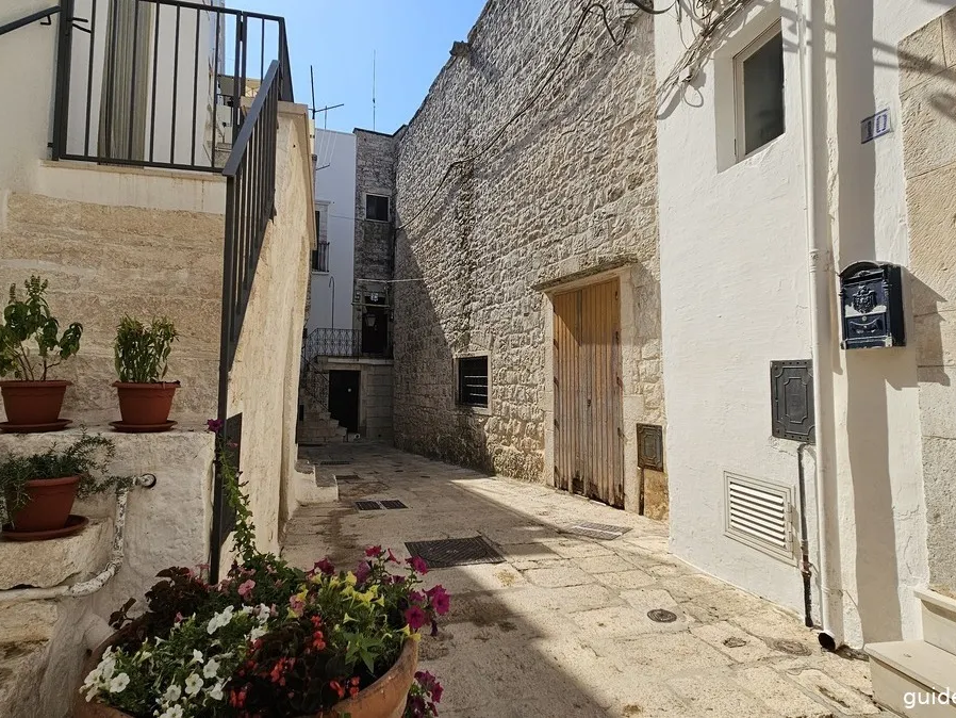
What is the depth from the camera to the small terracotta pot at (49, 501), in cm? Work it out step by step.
Opposite edges: (11, 529), (78, 476)
Actual span across the view ~ 24.6 cm
Span in the image = sqrt((78 - 11)**2 + (529 - 476)**2) = 85 px
Focal length ~ 510 px
Depth = focal length * actual span / span in the image = 510 * 24.6 / 85 = 147.6 cm
